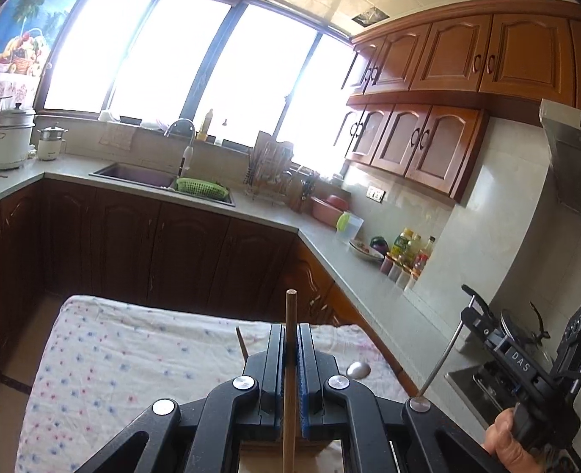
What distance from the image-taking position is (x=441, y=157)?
1011 millimetres

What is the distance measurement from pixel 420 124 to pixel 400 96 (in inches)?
10.02

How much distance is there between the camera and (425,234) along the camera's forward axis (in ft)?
4.407

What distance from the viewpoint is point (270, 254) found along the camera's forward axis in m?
1.449

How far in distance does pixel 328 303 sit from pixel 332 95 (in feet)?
5.709

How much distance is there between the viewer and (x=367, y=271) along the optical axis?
47.68 inches

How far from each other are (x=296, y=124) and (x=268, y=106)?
0.267 meters

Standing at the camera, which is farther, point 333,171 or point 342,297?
point 333,171

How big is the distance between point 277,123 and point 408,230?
1.274 meters

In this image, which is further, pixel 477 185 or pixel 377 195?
pixel 377 195

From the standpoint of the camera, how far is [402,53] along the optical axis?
1245 millimetres

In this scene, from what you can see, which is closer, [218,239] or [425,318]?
[425,318]

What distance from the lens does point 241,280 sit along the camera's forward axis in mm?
1455

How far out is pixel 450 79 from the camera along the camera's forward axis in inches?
34.74

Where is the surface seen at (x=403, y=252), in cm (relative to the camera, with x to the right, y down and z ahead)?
(64.1, 8.1, 141.1)

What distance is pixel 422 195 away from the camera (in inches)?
55.90

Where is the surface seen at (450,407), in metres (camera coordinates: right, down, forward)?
(0.380, 0.385, 0.434)
